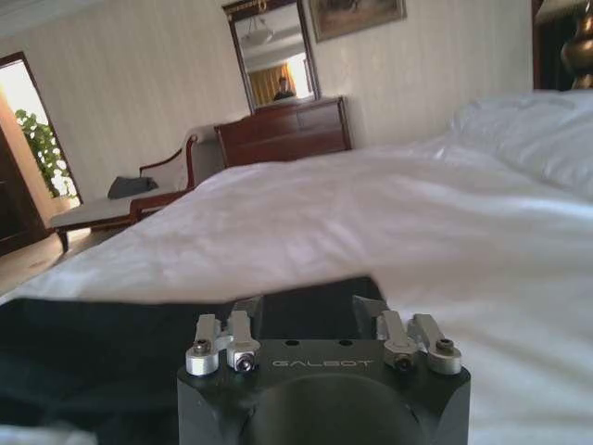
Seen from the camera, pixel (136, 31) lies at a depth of 3555 millimetres.
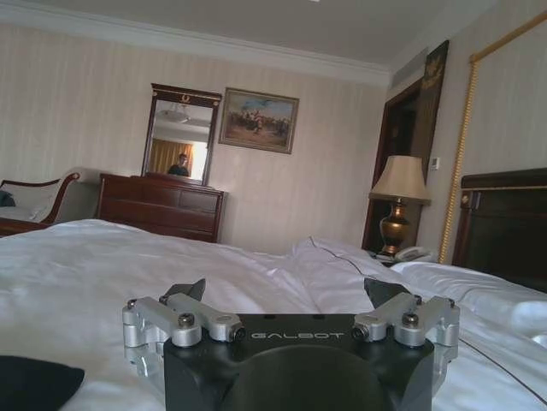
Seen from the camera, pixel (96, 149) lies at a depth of 3552 millimetres.
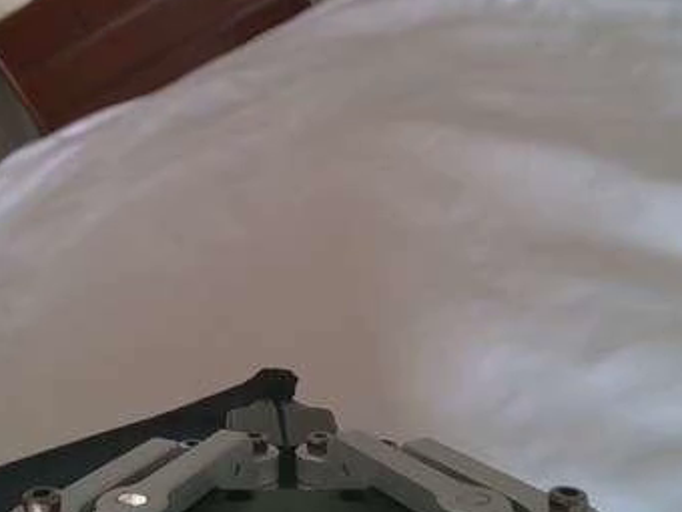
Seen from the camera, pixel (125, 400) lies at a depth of 509 millimetres.
